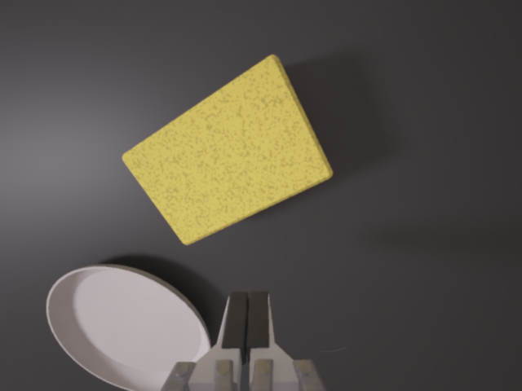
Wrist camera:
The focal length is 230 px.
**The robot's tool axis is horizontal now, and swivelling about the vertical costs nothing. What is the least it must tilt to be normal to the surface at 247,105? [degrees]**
90 degrees.

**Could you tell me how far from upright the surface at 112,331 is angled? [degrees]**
90 degrees.

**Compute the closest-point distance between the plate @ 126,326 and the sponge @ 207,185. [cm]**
5.9 centimetres.

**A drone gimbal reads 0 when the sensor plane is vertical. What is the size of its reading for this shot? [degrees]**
69 degrees.

